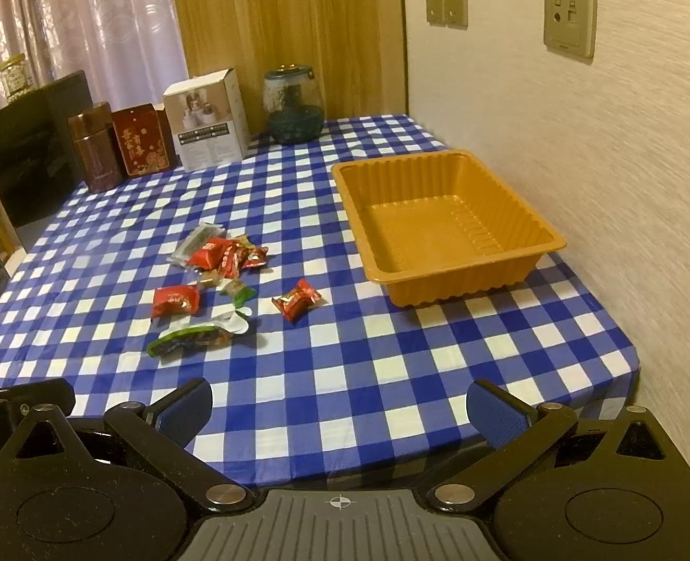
**Question:** Which one is less deep in the scene, point x=111, y=494 or point x=75, y=97?
**Answer:** point x=111, y=494

**Question:** Which one is less deep in the scene, point x=356, y=511 or point x=542, y=367?
**Answer:** point x=356, y=511

**Question:** Which one is less deep in the scene, point x=32, y=243 or point x=433, y=6?
**Answer:** point x=433, y=6

**Question:** If I'm looking through this camera, how far away is point x=546, y=31, in cm?
**Answer:** 34.4 cm

